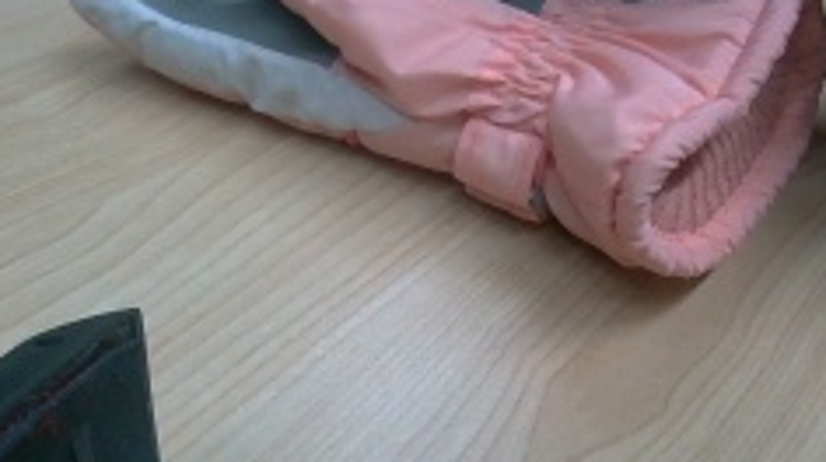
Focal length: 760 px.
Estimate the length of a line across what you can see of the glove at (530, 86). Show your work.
Actual span ≈ 20.7 cm
Opposite edges: (70, 1), (806, 138)
Span in pixels = √((806 − 70)² + (138 − 1)²) = 749 px
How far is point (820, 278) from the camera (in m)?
0.185
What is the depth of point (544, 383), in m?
0.161
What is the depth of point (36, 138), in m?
0.215
